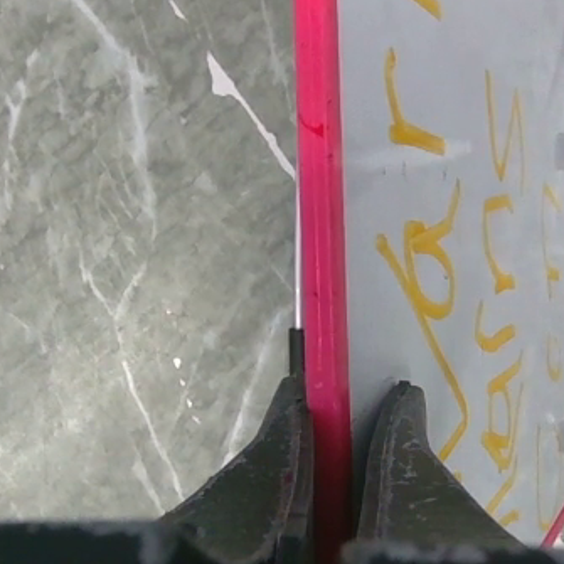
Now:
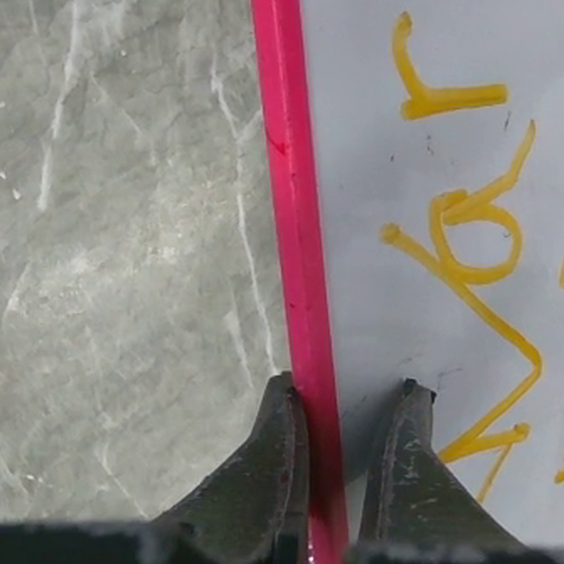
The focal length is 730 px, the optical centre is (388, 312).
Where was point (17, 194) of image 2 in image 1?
out of view
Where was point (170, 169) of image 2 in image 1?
[60, 353]
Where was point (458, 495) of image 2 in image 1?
on the gripper
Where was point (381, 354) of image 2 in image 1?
moved
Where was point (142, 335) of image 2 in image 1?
[62, 500]
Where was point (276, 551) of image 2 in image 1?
on the gripper
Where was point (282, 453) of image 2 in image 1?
on the gripper
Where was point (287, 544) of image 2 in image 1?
on the gripper
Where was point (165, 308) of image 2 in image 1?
[78, 472]
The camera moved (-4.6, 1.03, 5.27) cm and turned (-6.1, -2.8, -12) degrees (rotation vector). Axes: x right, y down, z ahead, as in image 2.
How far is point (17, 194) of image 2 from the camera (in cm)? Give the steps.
In image 1: out of view, so can't triangulate
Depth: about 28.8 cm
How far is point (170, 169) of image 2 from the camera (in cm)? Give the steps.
In image 1: (60, 353)
Lens distortion: small
With the camera's turn undone = (60, 353) rotated by (6.1, 2.8, 12) degrees = (107, 211)
Shift in x = 107 - 170 = -63 px
Pixels from centre = 107 - 388 = -281 px
Depth = (focal length * move right - pixels from centre * move ahead) / shift = (730 * (-4.6) - (-281) * 5.27) / (-63) = (-3358 - (-1480.87)) / (-63) = -1877.13 / (-63) = 29.8 cm
